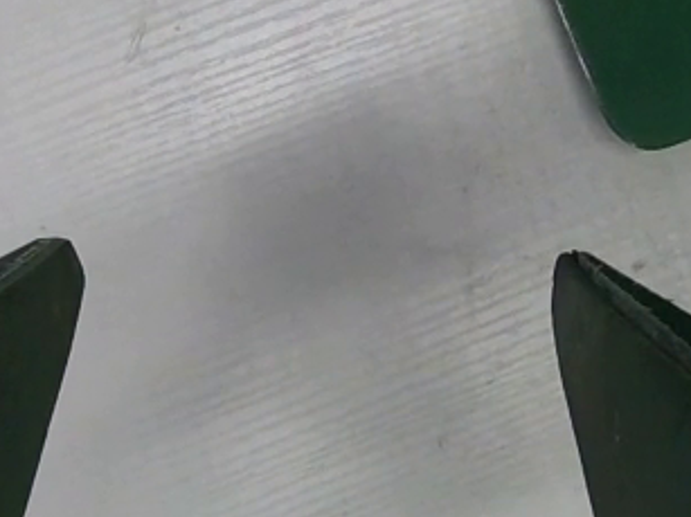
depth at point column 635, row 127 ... 0.239 metres
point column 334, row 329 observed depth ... 0.253 metres
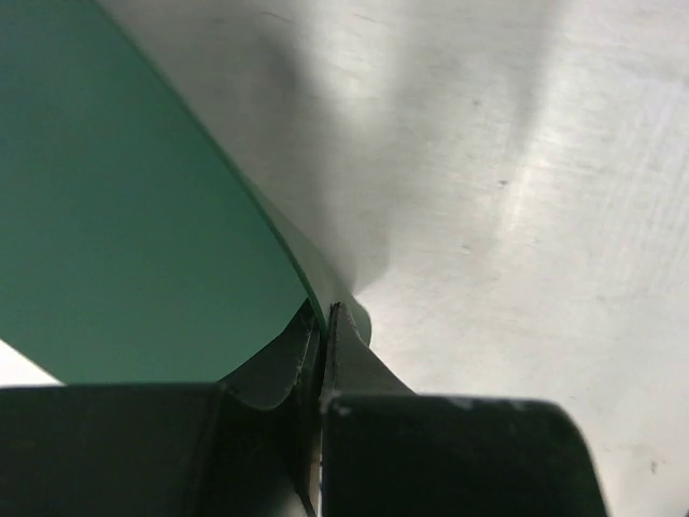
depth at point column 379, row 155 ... 0.206 metres
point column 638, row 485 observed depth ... 0.268 metres
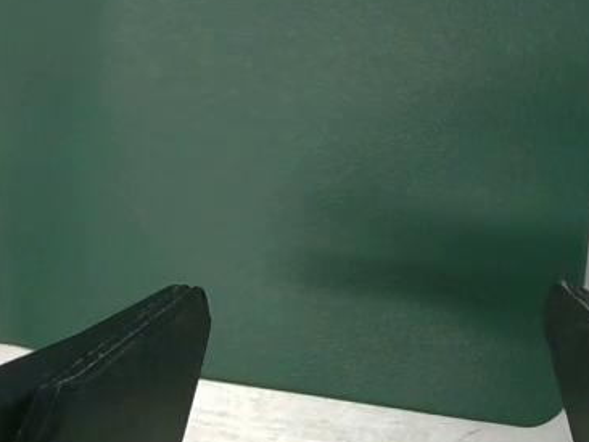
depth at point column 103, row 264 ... 0.229 metres
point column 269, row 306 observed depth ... 0.210 metres
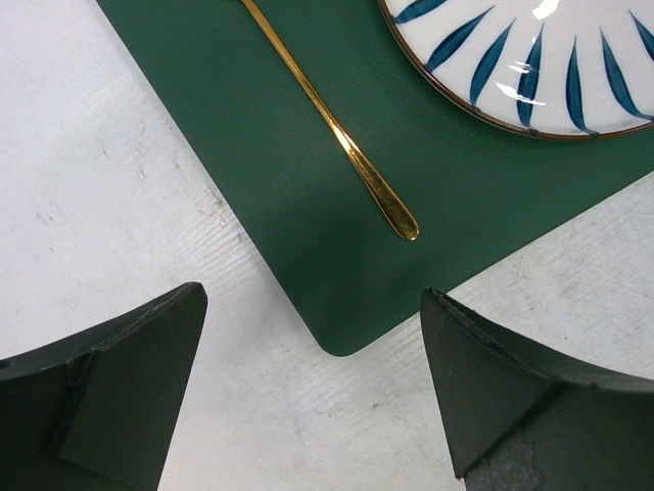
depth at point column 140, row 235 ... 0.221 metres
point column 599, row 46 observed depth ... 0.195 metres
